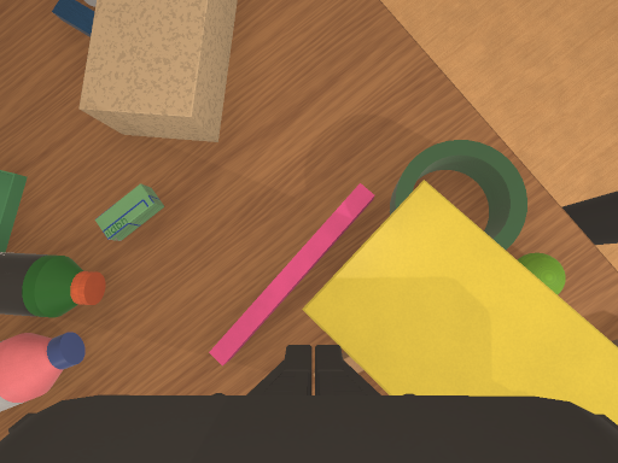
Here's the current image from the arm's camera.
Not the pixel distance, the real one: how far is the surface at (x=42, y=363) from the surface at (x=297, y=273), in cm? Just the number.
23.4
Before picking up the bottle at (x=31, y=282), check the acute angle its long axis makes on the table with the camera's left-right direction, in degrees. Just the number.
3
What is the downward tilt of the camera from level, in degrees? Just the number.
82
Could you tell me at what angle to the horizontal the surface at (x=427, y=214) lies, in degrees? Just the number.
0
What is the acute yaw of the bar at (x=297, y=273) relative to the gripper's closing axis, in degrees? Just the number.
48
